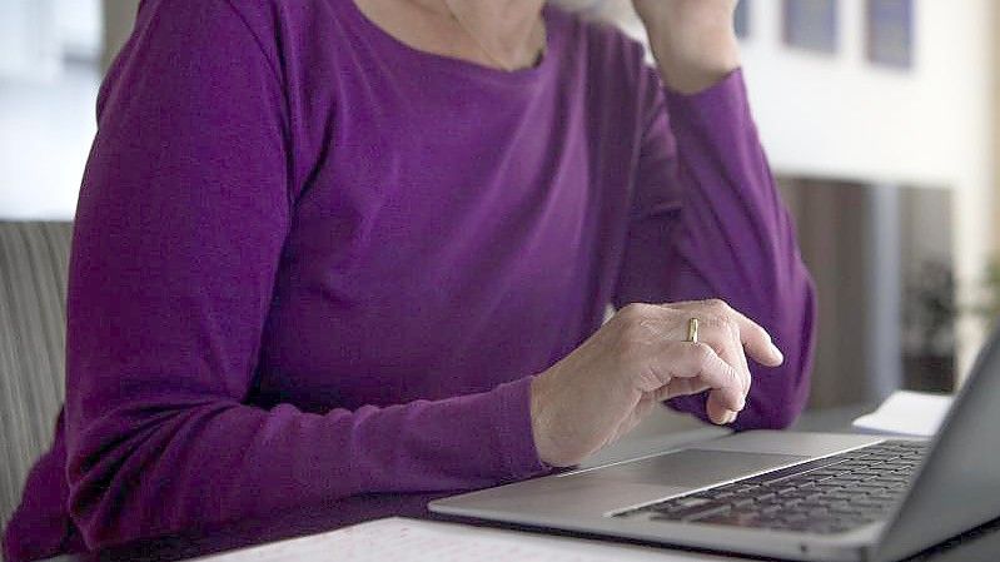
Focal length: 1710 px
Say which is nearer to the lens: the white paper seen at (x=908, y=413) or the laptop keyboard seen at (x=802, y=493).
the laptop keyboard
